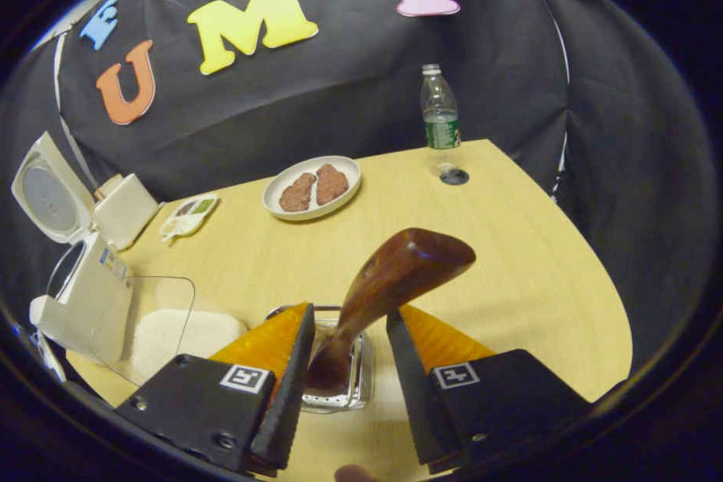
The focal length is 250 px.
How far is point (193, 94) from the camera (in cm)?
56.4
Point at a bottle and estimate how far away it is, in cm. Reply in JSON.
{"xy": [438, 104], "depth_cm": 34.5}
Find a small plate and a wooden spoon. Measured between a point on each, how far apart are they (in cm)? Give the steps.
Small plate: at (345, 165), depth ≈ 51.6 cm
Wooden spoon: at (421, 258), depth ≈ 7.8 cm
Offset in the image plane ≈ 12.2 cm
Depth offset = 51.6 - 7.8 = 43.8 cm
Straight-line distance = sqrt(offset in the image plane^2 + depth offset^2) = sqrt(12.2^2 + 43.8^2) = 45.5 cm
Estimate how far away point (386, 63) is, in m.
0.519
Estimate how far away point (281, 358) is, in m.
0.084
